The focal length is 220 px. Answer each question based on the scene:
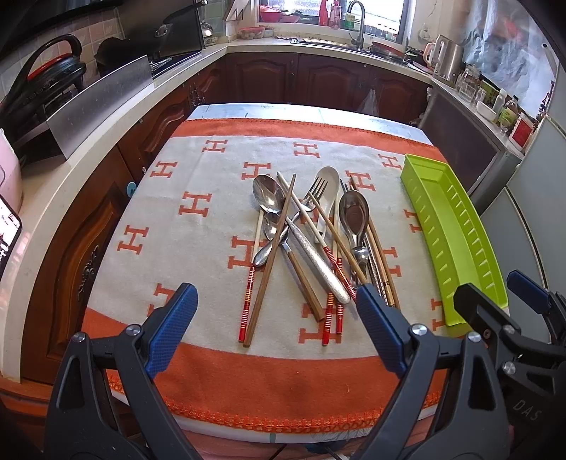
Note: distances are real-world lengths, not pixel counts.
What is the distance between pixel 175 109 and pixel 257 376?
0.683 meters

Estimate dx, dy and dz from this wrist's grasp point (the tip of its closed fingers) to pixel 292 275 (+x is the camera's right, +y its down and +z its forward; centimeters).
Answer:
(1.9, 2.7, 11.4)

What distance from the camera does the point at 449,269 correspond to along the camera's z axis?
0.692ft

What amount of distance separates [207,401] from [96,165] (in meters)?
0.392

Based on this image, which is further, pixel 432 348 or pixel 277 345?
pixel 277 345

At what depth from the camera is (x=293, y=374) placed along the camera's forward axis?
178 millimetres

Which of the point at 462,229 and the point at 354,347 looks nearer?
the point at 354,347

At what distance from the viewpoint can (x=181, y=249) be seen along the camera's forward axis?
0.260m

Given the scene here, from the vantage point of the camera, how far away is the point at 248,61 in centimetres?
83.8

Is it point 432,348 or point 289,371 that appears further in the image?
point 289,371

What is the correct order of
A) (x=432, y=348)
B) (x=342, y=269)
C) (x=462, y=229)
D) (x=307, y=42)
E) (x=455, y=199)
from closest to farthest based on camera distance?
1. (x=432, y=348)
2. (x=342, y=269)
3. (x=462, y=229)
4. (x=455, y=199)
5. (x=307, y=42)

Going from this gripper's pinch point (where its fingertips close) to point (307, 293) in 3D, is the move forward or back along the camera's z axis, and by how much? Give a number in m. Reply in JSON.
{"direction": "forward", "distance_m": 0.096}

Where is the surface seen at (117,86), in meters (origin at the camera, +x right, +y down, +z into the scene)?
(-0.355, -0.303, 0.313)

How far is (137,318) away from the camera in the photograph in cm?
20.0

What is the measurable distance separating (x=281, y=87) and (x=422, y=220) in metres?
0.971

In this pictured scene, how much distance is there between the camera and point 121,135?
325 mm

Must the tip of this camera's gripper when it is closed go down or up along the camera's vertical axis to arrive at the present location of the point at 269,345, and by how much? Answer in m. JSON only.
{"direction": "down", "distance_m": 0.091}

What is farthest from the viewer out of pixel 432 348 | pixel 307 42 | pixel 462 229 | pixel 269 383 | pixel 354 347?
pixel 307 42

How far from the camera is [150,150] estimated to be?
0.472 metres

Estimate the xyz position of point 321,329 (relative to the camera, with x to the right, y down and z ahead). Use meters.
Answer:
(0.047, 0.114, 0.208)

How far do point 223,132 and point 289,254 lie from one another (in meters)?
0.312

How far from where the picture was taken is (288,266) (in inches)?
9.92

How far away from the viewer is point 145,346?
0.198 feet

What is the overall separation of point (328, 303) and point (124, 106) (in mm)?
539

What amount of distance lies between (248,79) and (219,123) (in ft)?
2.263

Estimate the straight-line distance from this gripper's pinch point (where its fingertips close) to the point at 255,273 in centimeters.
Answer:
12.0

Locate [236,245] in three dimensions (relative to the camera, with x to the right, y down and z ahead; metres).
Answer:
(-0.051, 0.029, 0.267)
